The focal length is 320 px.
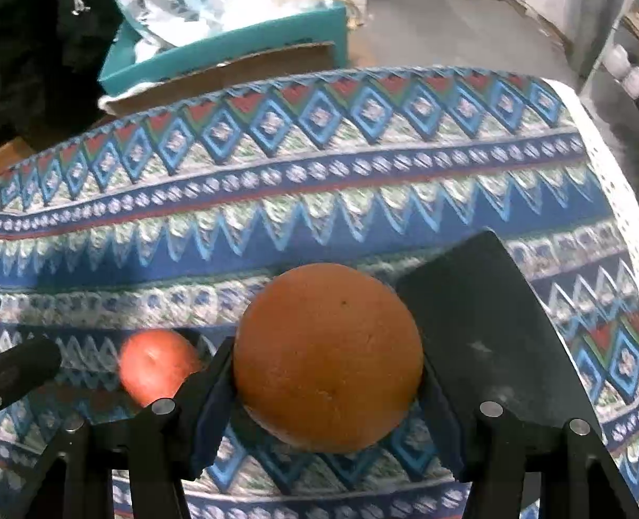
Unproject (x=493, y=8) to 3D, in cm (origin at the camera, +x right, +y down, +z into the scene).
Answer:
(77.5, -114.0, 97.8)

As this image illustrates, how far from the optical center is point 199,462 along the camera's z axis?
64 mm

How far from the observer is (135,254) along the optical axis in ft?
0.65

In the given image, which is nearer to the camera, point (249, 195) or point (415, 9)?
point (249, 195)

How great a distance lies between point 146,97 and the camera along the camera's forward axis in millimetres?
363

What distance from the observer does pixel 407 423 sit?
0.15 m

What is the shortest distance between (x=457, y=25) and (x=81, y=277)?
132.5 cm

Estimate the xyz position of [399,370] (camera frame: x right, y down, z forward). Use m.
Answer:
(0.022, 0.031, 0.085)

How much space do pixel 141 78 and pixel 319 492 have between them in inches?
18.69

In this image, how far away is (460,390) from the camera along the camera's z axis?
80mm

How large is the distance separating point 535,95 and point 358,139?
0.15 metres

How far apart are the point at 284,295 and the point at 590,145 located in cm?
25.0

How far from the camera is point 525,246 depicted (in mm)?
171

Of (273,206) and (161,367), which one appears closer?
(161,367)

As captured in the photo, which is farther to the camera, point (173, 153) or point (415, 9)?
point (415, 9)

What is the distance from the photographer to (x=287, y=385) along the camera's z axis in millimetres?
82

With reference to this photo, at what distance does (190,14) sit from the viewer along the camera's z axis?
34.5 centimetres
